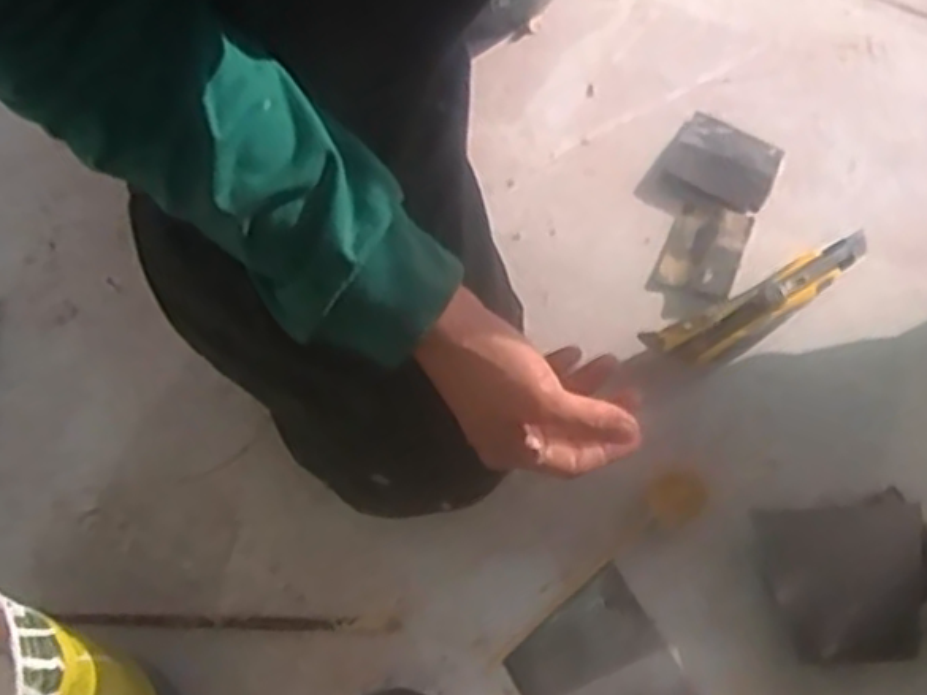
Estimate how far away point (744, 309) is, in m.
0.69
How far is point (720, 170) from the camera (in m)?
0.73
